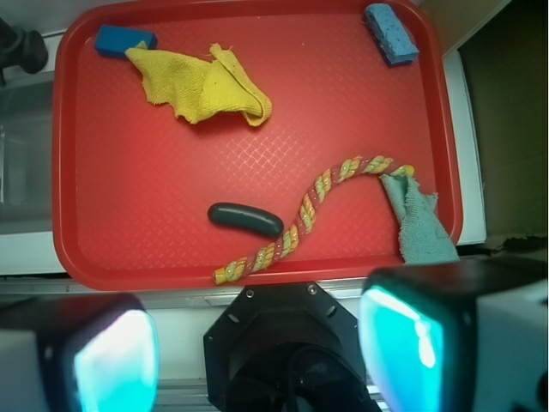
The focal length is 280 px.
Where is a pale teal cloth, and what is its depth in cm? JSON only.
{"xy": [420, 223], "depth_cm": 29.2}
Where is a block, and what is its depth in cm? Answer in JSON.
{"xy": [124, 39], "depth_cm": 30.9}
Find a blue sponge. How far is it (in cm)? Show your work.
Location: (391, 33)
Edges: (376, 42), (403, 26)
Size in the image = √((403 − 376)² + (42 − 26)²) = 31 px
True size ≈ 3.4 cm
Distance = focal length × true size ÷ size in the image = 280 × 3.4 ÷ 31 = 30.7 cm
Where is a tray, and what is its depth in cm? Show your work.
Location: (136, 188)
Edges: (53, 149), (452, 130)
Size in the image = √((452 − 53)² + (149 − 130)²) = 399 px
True size ≈ 44.2 cm
Distance = focal length × true size ÷ size in the image = 280 × 44.2 ÷ 399 = 31.0 cm
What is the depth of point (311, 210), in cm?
30.2
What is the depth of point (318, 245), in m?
0.305
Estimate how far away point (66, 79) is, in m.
0.306
